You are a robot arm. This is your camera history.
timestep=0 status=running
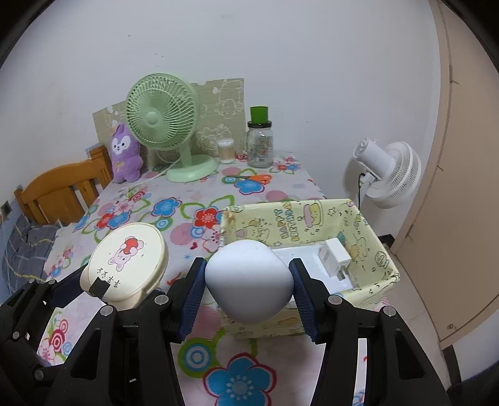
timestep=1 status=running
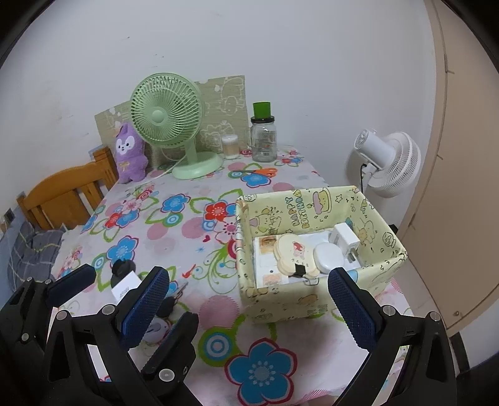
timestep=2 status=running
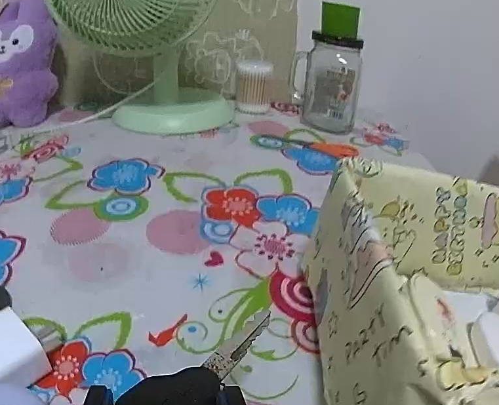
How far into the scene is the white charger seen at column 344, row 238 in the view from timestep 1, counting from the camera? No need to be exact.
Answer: Roughly 0.26m.
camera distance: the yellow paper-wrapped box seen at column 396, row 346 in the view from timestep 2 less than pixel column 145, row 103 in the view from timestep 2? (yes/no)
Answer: Yes.
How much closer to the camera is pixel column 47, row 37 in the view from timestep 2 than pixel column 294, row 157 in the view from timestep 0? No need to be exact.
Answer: 0.11m.
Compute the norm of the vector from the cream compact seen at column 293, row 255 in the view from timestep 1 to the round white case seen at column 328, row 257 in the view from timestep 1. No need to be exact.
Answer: Roughly 0.05m.
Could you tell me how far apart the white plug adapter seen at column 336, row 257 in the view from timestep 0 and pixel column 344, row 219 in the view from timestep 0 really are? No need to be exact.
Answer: Roughly 0.06m.
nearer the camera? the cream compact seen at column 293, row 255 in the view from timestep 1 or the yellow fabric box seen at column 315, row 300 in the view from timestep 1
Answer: The yellow fabric box.
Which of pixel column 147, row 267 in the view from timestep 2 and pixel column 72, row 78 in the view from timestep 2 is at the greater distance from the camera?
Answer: Pixel column 72, row 78 in the view from timestep 2.
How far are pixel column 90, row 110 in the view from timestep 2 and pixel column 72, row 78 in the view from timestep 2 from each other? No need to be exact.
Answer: Roughly 0.09m.
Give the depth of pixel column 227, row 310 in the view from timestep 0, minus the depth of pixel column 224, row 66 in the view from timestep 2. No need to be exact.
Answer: -0.55m.
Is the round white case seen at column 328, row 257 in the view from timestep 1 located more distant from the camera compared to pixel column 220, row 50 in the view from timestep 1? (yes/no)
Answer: No.
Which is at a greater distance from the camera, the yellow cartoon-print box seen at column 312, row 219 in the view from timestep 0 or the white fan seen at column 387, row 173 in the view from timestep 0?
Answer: The white fan.
